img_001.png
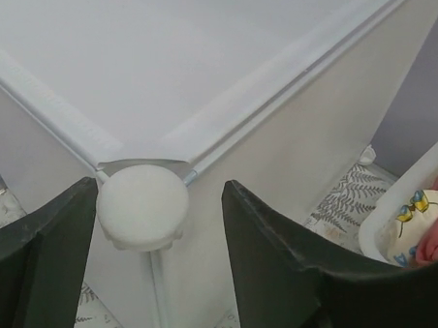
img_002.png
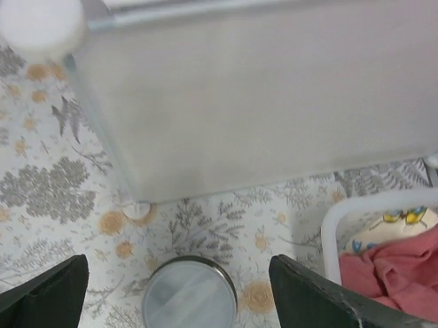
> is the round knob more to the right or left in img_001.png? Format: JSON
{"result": "left"}
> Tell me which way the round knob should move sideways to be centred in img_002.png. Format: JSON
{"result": "right"}
